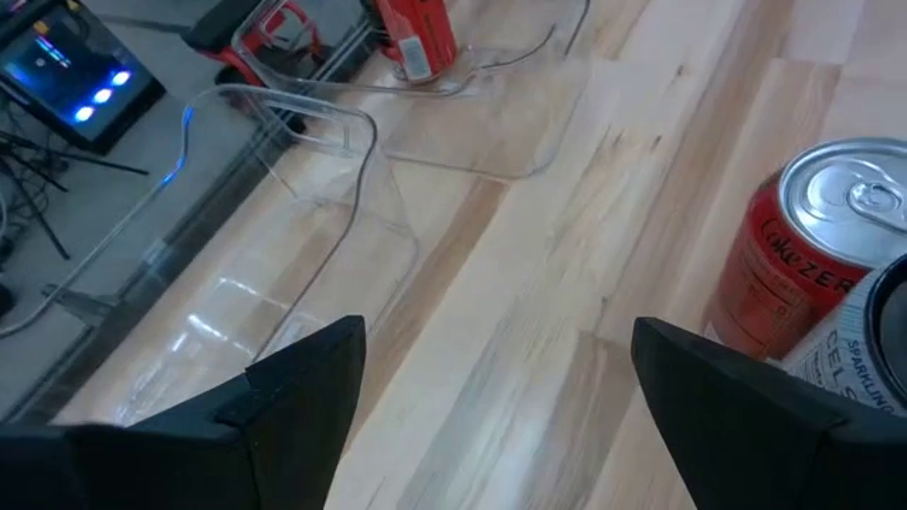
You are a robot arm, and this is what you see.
Should the red can near (814, 242) be moved right or left so that it lands in the horizontal middle of the photo?
Left

Which sideways move, left or right, gets the gripper away from the silver can near (866, 360)?
Left

For the gripper to move toward the red can near (814, 242), is the correct image-space direction up or down?
Up

